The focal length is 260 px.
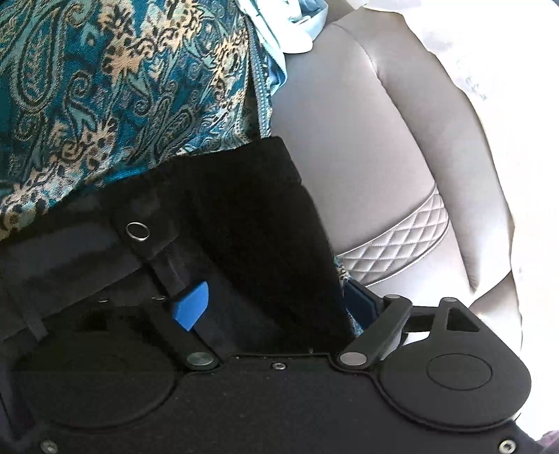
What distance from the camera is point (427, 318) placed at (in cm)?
8.2

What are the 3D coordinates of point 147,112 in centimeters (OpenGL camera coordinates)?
(-9.9, 8.1, -16.7)

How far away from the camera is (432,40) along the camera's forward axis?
319mm

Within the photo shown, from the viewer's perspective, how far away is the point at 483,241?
441 mm

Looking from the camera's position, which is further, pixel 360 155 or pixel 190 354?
pixel 360 155

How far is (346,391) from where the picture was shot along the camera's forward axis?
0.048 m

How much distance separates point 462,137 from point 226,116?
40.3 centimetres

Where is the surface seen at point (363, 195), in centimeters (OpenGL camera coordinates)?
(13.3, 3.9, -40.0)

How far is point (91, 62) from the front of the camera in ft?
0.326

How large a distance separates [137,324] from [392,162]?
0.407 metres

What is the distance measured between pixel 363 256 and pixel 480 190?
279 millimetres

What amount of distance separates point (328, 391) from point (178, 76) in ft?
0.731

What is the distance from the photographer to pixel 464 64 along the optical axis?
32.9 centimetres

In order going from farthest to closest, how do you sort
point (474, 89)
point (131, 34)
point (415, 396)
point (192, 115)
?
1. point (474, 89)
2. point (192, 115)
3. point (131, 34)
4. point (415, 396)

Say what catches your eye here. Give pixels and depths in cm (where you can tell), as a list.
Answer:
- small metal ring (138, 231)
- beige leather sofa (349, 140): 38.0 cm
- black fabric pants (245, 217)
- teal paisley-patterned cloth (105, 87): 11.9 cm

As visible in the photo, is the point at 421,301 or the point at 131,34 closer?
the point at 131,34

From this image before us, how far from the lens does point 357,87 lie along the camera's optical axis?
363 millimetres

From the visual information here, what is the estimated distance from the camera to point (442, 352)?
2.16 inches
